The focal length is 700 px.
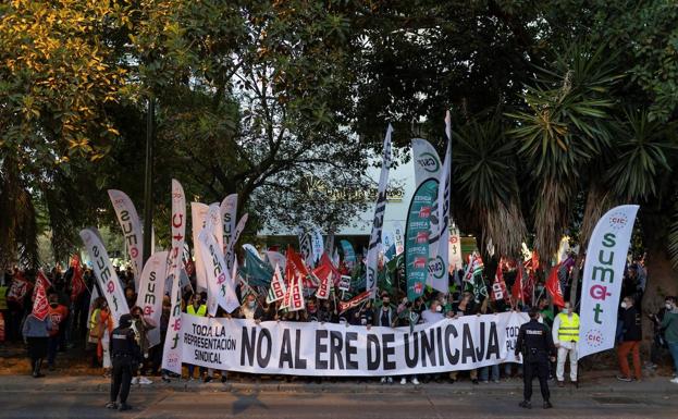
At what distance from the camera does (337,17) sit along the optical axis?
12.2 m

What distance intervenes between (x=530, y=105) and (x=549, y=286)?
3487mm

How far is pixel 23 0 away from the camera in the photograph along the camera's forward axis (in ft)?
36.7

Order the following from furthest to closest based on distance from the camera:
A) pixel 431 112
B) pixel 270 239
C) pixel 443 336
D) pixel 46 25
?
pixel 270 239 > pixel 431 112 > pixel 443 336 > pixel 46 25

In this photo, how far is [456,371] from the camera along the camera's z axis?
13.5 metres

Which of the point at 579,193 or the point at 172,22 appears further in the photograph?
the point at 579,193

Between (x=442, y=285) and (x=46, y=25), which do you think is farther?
(x=442, y=285)

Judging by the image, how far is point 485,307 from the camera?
1400 centimetres

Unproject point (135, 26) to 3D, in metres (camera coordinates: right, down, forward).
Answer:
(-3.66, -3.29, 12.68)

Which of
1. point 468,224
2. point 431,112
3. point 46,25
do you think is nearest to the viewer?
point 46,25

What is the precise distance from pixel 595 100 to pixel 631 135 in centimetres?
102

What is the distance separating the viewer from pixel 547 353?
10891mm

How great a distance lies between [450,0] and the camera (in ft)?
50.3

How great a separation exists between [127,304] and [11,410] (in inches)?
153

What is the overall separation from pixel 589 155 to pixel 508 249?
240cm

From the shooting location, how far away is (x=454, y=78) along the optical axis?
18000 mm

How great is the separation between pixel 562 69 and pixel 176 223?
314 inches

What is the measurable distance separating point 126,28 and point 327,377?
770 cm

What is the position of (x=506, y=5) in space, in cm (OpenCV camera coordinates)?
(327, -397, 1376)

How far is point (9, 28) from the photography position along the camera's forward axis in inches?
437

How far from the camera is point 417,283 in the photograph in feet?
43.3

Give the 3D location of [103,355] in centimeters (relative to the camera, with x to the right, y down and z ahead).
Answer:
(-466, 289, 1397)

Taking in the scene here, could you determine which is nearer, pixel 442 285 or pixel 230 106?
pixel 442 285
